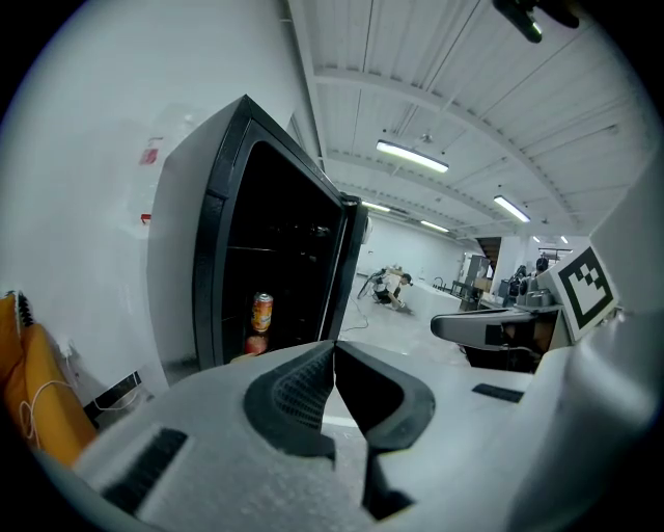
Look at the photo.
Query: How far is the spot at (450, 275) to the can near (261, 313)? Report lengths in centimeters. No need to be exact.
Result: Best guess: 574 centimeters.
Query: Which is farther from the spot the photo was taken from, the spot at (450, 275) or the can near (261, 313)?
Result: The spot at (450, 275) is deeper.
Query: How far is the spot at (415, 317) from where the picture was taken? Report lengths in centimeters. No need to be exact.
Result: Somewhere near 275 centimeters.
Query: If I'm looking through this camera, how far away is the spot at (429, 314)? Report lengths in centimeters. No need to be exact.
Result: Roughly 258 centimeters.
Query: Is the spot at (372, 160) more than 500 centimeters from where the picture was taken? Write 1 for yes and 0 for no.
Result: 0
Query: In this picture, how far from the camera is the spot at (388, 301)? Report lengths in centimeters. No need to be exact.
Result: Roughly 305 centimeters from the viewpoint.
